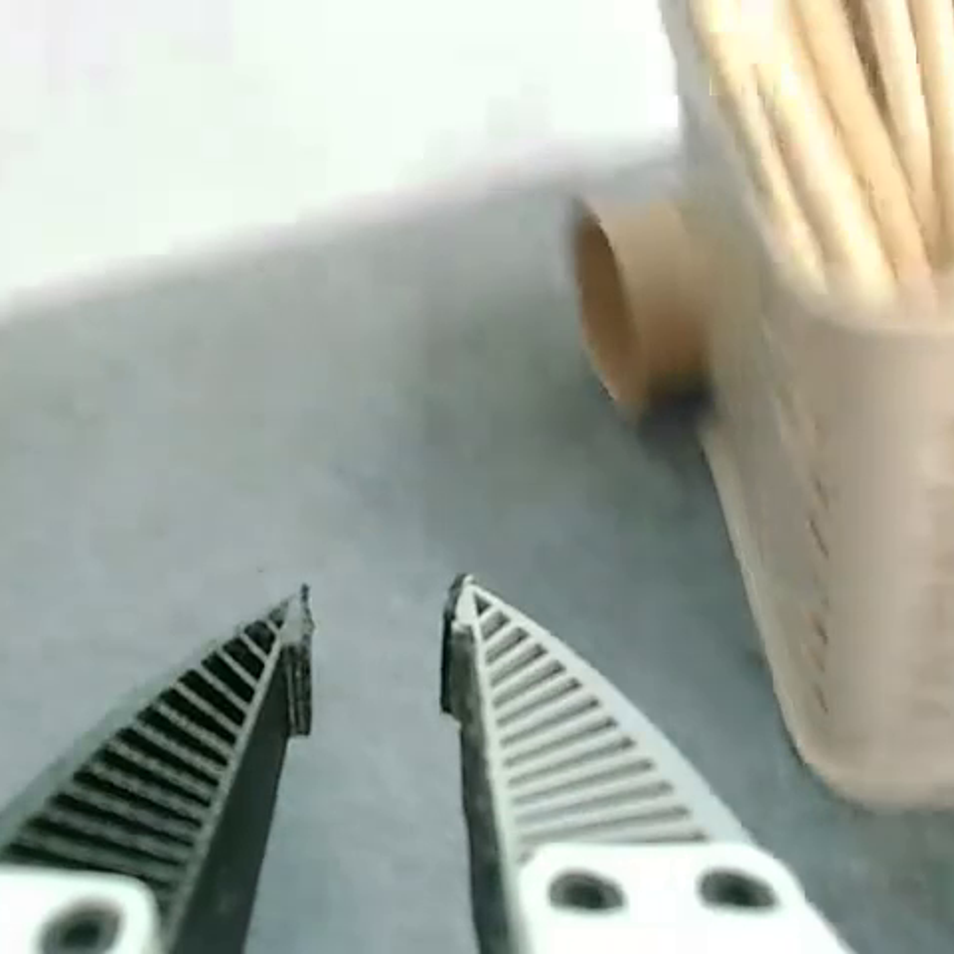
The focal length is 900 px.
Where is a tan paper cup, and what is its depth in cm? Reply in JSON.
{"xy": [635, 257], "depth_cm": 29.5}
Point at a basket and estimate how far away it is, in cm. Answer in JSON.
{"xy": [851, 428], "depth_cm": 15.0}
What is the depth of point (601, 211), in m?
0.300
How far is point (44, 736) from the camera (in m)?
0.315
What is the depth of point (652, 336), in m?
0.306
